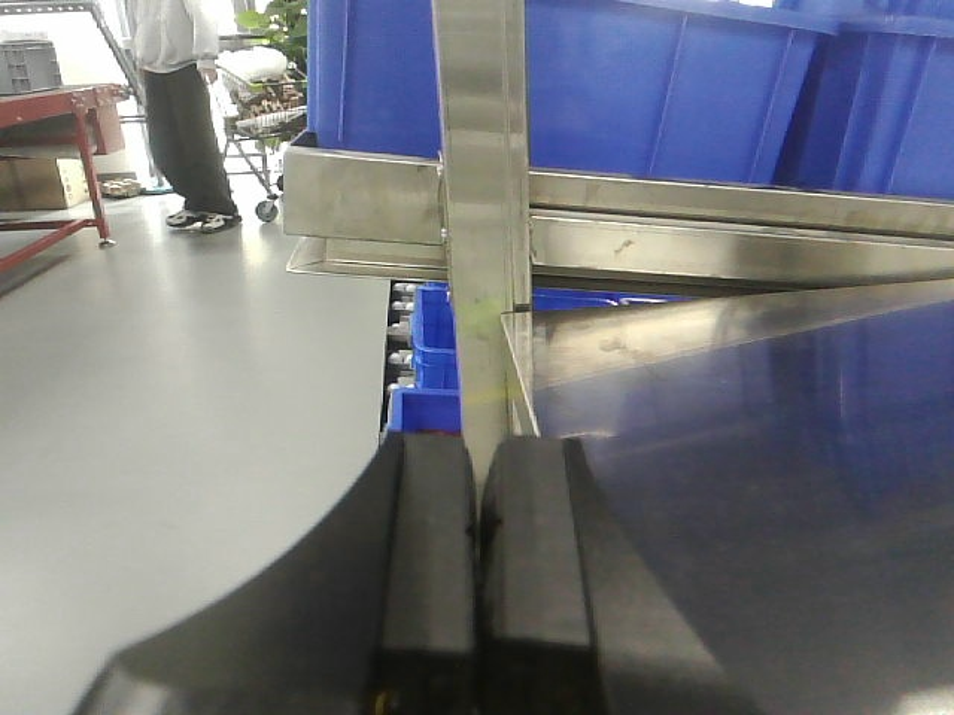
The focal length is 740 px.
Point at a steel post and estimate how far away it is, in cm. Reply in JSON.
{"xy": [482, 209], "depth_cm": 54.1}
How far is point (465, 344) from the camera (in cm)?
57.7
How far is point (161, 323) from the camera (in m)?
2.438
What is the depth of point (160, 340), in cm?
230.4
